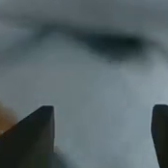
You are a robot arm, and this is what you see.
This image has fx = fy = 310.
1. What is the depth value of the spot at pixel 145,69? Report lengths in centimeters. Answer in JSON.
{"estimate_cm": 20.4}
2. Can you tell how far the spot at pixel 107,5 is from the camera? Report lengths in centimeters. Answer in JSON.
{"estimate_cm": 17.5}
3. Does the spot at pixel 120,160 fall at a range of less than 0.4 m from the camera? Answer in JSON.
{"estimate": true}
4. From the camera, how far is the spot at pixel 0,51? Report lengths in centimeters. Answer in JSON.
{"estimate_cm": 19.8}
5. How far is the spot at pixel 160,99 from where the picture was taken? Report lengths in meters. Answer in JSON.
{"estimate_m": 0.203}
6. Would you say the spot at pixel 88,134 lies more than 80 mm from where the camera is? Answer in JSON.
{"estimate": true}
